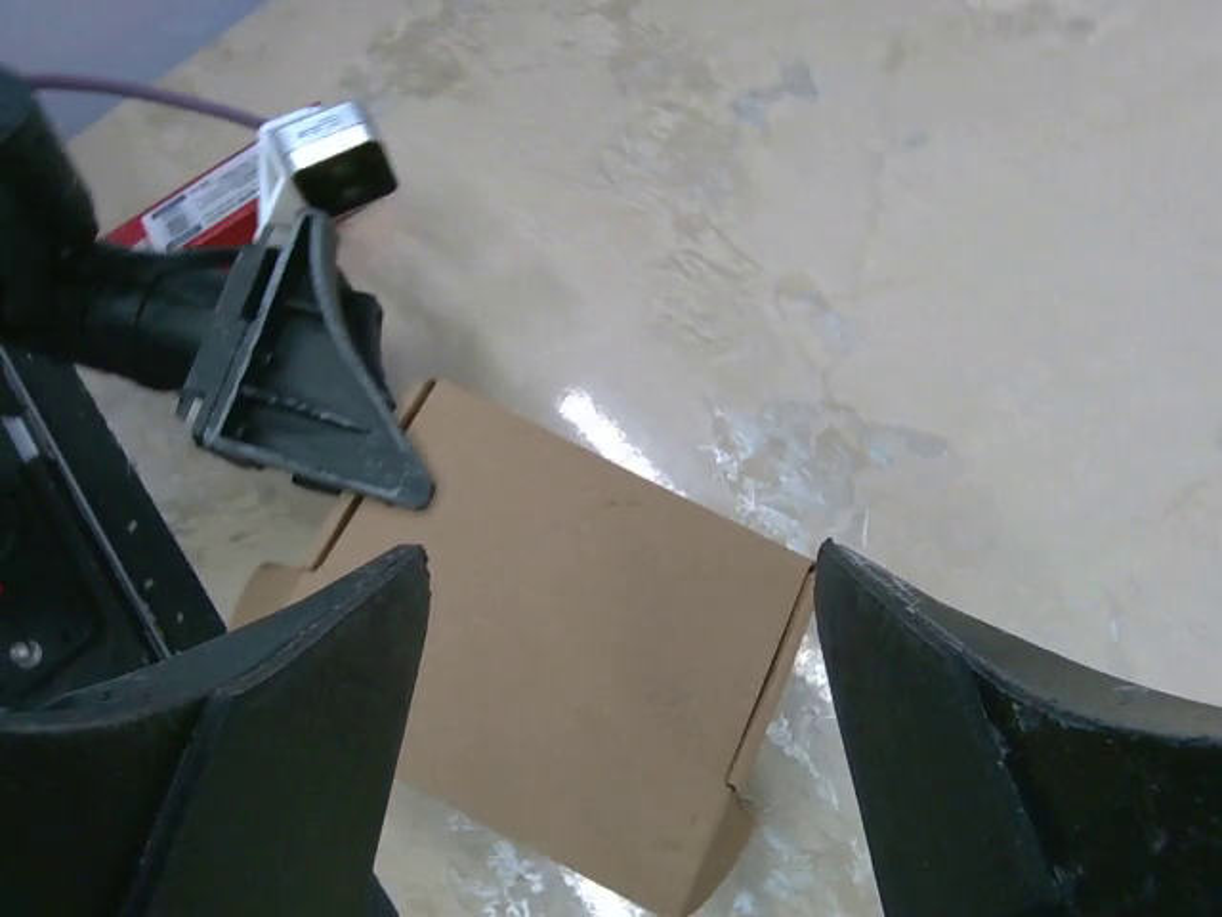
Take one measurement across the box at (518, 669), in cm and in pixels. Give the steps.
Actual size ≈ 13.9 cm
Endpoints: (452, 803), (619, 469)
Apparent size = sqrt((619 - 452)^2 + (803 - 469)^2) = 373 px
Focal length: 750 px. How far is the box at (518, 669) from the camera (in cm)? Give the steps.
Distance = focal length * actual size / apparent size = 750 * 13.9 / 373 = 27.9 cm
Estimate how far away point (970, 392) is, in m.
0.377
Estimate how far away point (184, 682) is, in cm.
8.0
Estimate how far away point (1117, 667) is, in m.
0.324
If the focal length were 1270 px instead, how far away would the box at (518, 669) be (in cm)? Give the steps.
Distance = focal length * actual size / apparent size = 1270 * 13.9 / 373 = 47.3 cm
